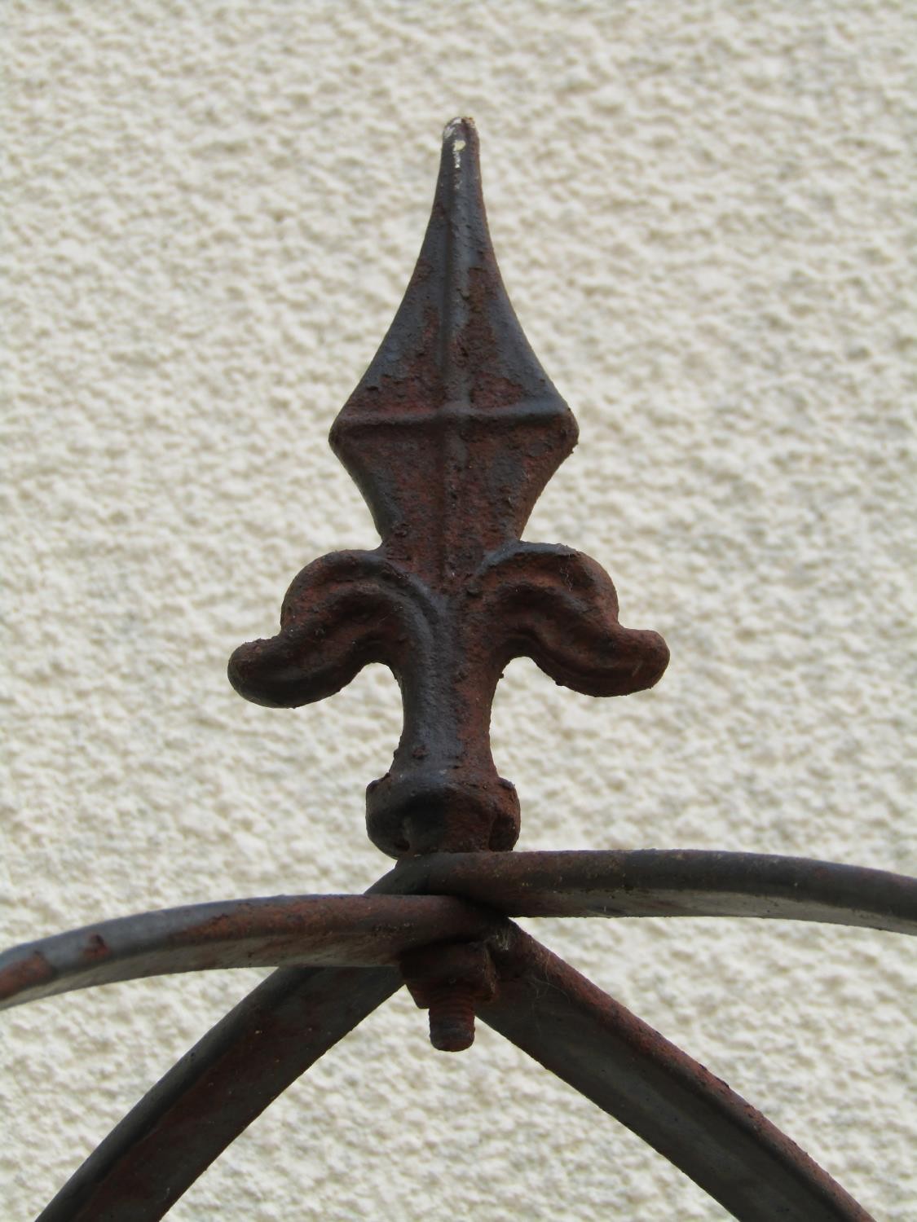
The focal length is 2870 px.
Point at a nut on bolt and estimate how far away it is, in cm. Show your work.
Pixel: (450, 989)
Edges: (447, 942), (454, 1051)
Apparent size = sqrt((454 - 447)**2 + (1051 - 942)**2) = 109 px
Physical size ~ 1.6 cm
Depth = focal length * physical size / apparent size = 2870 * 1.6 / 109 = 42.1 cm
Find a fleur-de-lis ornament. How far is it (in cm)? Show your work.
Pixel: (449, 547)
Edges: (437, 846), (467, 119)
Apparent size = sqrt((467 - 437)**2 + (846 - 119)**2) = 728 px
Physical size ~ 11.8 cm
Depth = focal length * physical size / apparent size = 2870 * 11.8 / 728 = 46.5 cm
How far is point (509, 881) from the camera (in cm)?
42.6
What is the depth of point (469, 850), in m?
0.443
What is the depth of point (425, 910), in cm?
42.7
